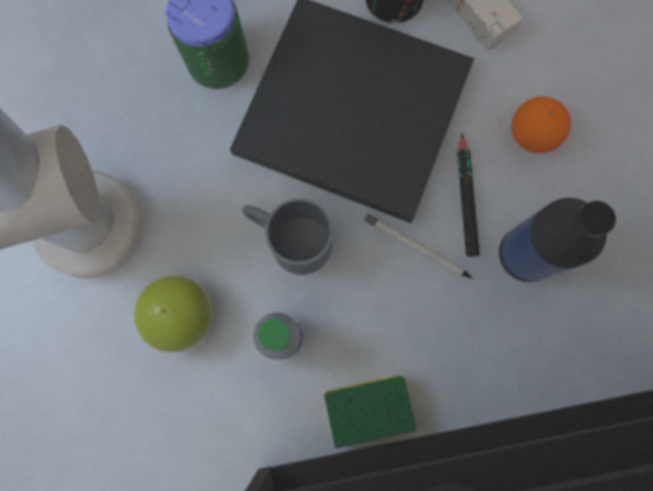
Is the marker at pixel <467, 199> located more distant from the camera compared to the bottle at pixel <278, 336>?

Yep.

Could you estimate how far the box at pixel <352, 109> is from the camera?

Roughly 28.8 inches.

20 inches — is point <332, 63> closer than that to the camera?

Nope.

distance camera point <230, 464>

Roughly 26.9 inches.

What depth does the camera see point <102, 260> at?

Roughly 27.1 inches.

